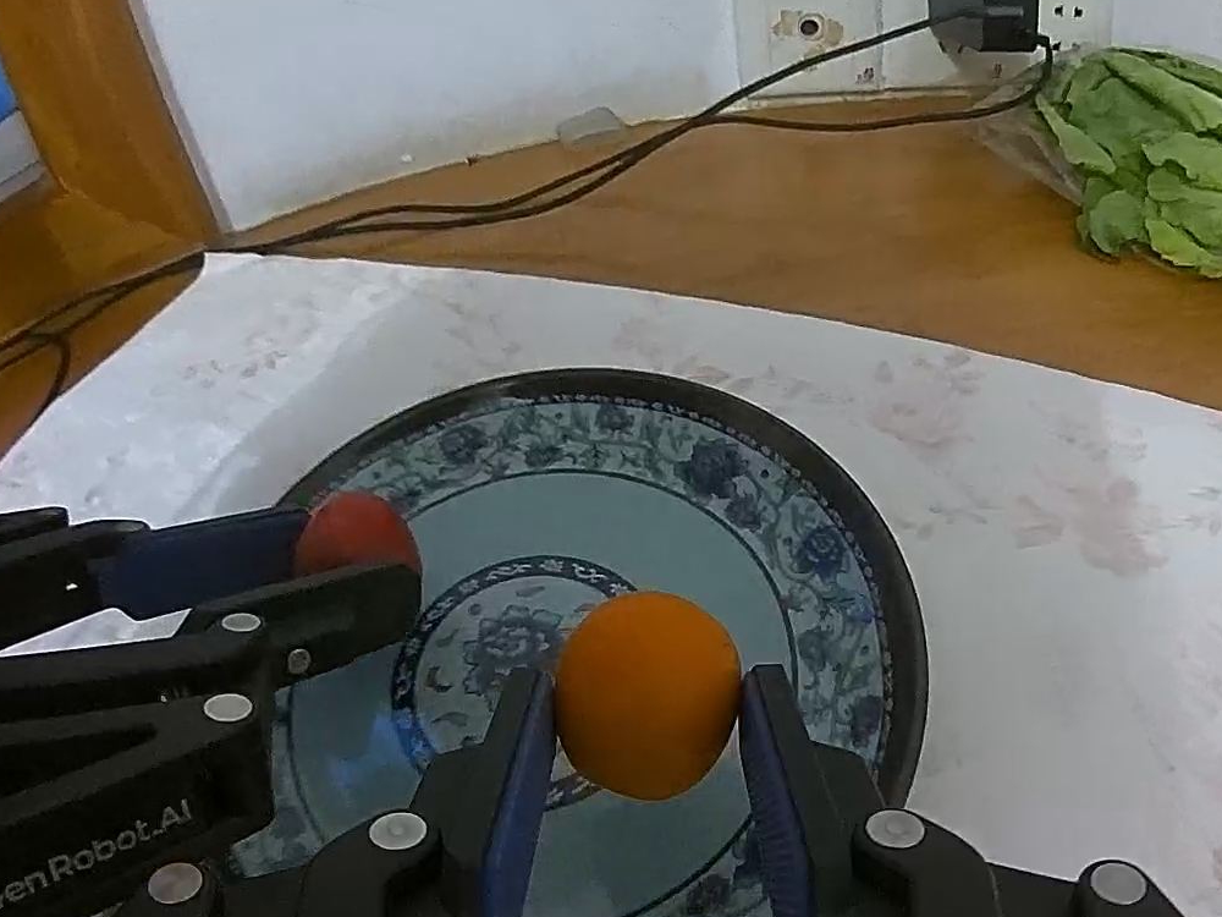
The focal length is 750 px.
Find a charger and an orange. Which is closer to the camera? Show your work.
Charger: at (986, 12), depth ≈ 30.2 cm
Orange: at (647, 675), depth ≈ 11.2 cm
Depths: 11.2 < 30.2
Answer: orange
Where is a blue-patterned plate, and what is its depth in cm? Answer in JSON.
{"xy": [551, 493], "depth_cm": 20.6}
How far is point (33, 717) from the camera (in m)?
0.076
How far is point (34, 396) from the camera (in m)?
0.316
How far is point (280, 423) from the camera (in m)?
0.255
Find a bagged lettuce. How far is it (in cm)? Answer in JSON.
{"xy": [1189, 162], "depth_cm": 24.8}
